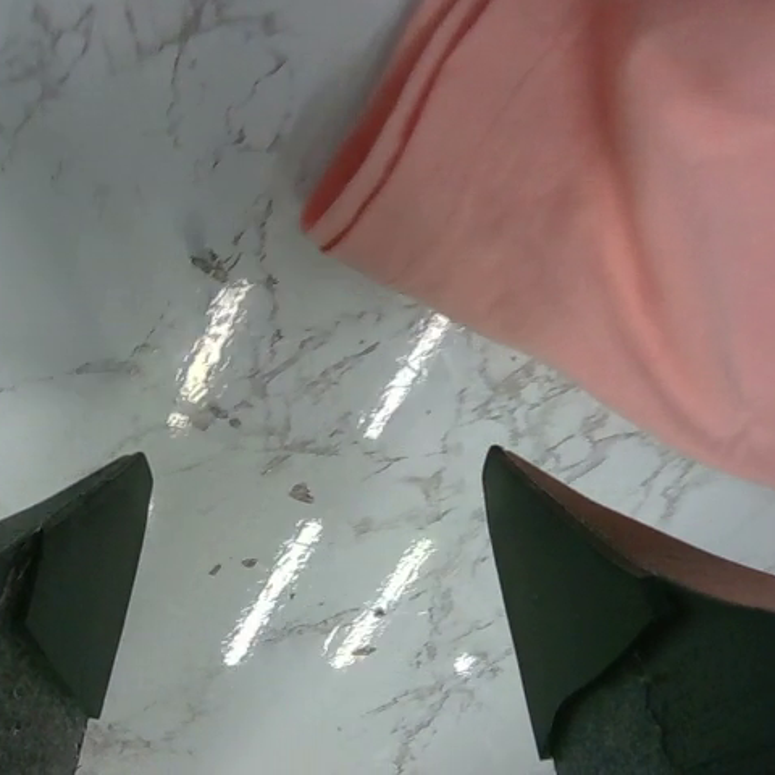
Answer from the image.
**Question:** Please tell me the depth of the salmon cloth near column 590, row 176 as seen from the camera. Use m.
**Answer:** ~0.171 meters

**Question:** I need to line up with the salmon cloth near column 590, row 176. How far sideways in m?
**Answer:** 0.075 meters to the right

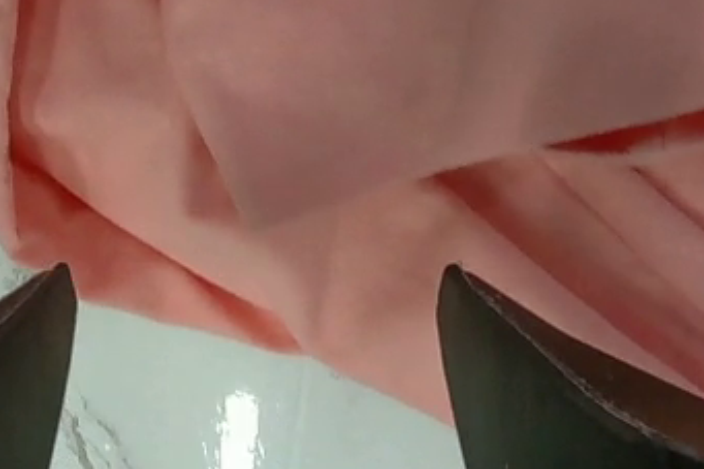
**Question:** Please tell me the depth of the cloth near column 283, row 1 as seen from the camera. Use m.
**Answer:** ~0.170 meters

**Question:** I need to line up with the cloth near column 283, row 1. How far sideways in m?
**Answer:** 0.006 meters to the right

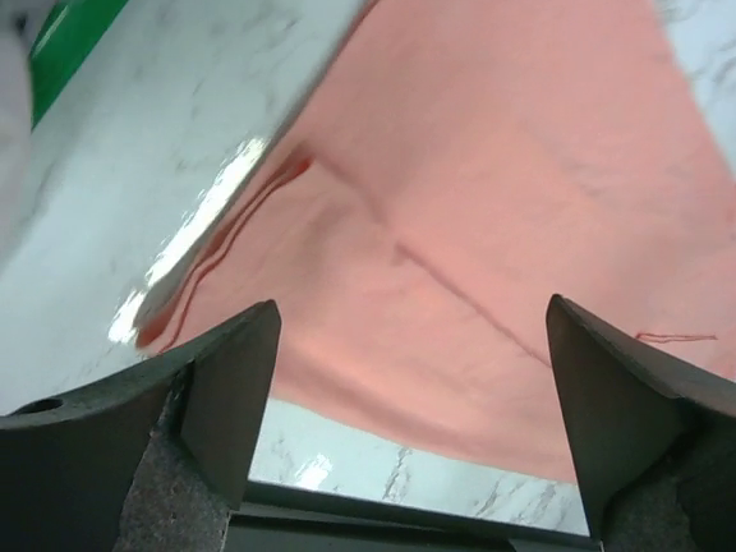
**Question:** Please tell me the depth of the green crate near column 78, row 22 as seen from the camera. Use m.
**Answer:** ~0.128 meters

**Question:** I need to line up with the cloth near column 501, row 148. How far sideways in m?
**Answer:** 0.053 meters to the right

